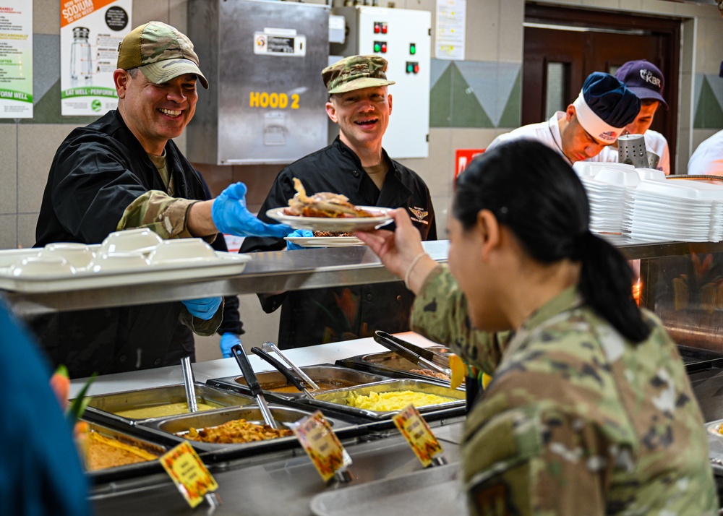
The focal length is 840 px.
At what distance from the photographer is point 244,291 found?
5.47ft

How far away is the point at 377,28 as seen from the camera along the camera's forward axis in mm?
4832

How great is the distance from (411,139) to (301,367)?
2912 mm

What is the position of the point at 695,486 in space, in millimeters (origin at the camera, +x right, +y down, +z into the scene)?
(453, 310, 1138)

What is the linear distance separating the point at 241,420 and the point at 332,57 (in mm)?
3253

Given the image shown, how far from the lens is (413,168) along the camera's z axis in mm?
5312

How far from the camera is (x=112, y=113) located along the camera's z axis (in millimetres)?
2814

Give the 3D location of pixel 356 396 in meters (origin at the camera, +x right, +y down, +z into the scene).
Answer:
(-0.01, 0.36, 2.21)

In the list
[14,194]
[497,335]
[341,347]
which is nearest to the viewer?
[497,335]

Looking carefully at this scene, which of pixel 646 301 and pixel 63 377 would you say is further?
pixel 646 301

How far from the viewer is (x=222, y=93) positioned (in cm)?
427

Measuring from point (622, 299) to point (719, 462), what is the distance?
0.94 meters

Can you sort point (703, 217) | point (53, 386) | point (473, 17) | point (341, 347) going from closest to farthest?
point (53, 386) < point (703, 217) < point (341, 347) < point (473, 17)

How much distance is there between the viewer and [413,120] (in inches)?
200

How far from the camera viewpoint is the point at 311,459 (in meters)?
1.70

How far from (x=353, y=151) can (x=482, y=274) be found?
2349 millimetres

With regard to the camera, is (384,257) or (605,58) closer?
(384,257)

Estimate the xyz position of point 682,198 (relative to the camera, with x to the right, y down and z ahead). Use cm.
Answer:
(86, -16, 223)

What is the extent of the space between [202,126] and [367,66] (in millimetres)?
1298

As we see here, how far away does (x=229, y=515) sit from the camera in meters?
1.53

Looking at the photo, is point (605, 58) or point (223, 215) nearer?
point (223, 215)

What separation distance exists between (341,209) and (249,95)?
2.75 m

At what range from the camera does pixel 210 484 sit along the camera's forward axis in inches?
61.9
